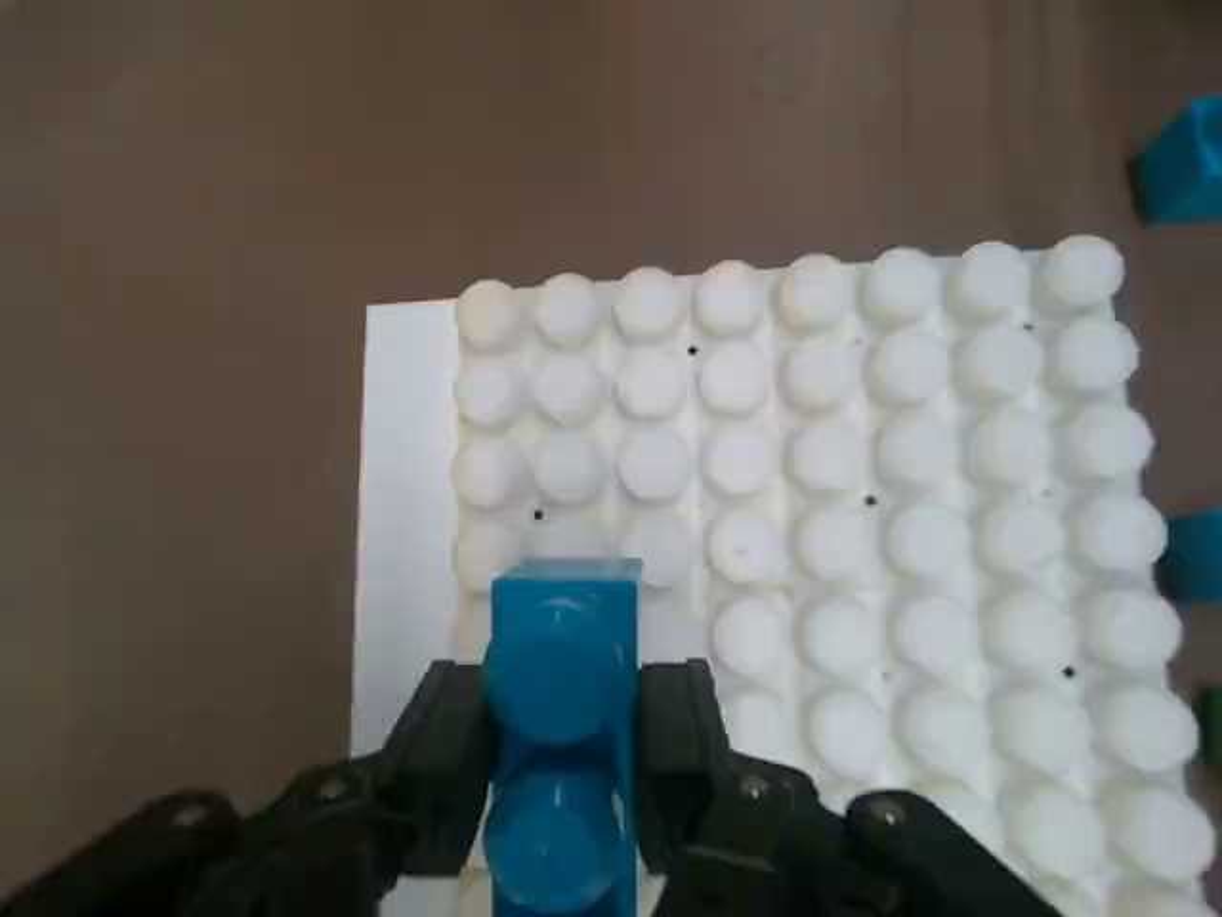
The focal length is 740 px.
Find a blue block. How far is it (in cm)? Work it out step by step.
Position in the image: (1177, 172)
Endpoints: (1178, 119), (1178, 222)
Span in the image = 222 - 119 = 103 px
Physical span ≈ 3.9 cm
Distance = focal length × physical span / span in the image = 740 × 3.9 / 103 = 28.0 cm
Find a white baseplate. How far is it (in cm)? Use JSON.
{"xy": [867, 469], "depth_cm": 27.1}
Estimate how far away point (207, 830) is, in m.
0.090
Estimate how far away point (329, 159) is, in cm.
34.5
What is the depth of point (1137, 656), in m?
0.239
